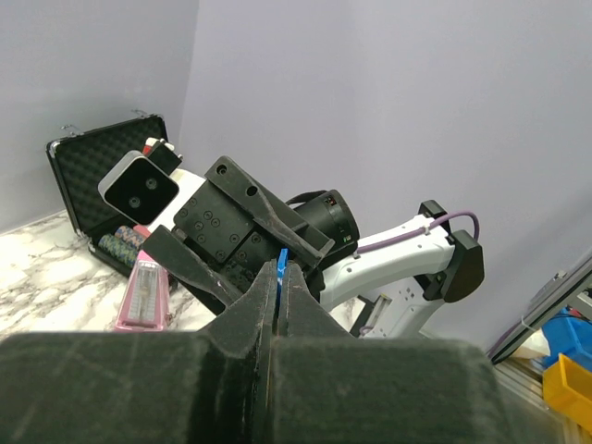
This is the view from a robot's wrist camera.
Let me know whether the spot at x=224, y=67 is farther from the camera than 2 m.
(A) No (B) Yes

(A)

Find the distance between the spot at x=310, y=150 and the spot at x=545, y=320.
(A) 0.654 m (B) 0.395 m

(A)

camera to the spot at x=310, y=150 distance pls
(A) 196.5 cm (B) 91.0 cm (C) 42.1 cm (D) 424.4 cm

(B)

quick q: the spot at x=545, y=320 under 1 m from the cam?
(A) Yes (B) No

(A)

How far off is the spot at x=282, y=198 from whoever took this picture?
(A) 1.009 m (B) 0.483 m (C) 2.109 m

(A)

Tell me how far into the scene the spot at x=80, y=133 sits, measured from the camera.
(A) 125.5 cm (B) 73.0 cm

(B)

